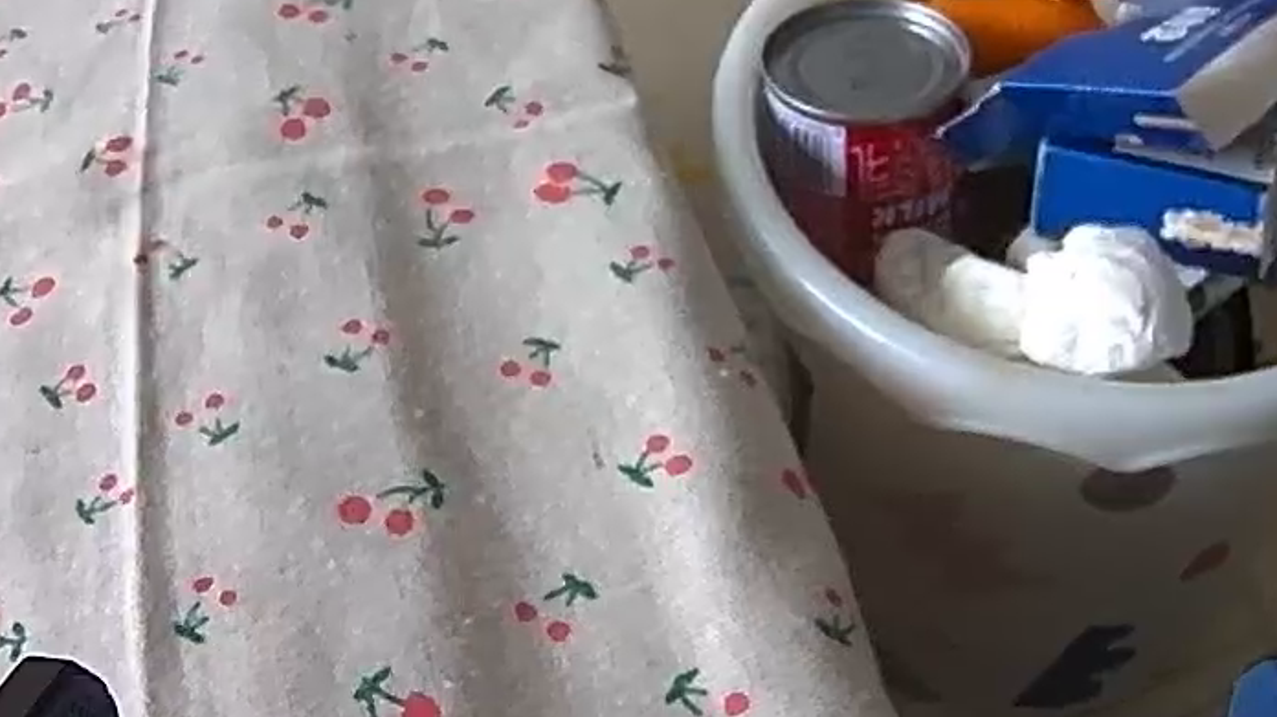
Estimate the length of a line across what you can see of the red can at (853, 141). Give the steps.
Real size ≈ 4.2 cm
Edge pixels: (764, 141), (938, 141)
Size in pixels = 938 − 764 = 174 px
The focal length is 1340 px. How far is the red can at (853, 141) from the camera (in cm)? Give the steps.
Depth = focal length × real size / size in pixels = 1340 × 4.2 / 174 = 32.3 cm
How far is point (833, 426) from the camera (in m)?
0.304
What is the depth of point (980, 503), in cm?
30.1
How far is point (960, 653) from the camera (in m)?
0.370
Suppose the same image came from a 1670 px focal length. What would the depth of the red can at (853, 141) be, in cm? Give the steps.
Depth = focal length × real size / size in pixels = 1670 × 4.2 / 174 = 40.3 cm
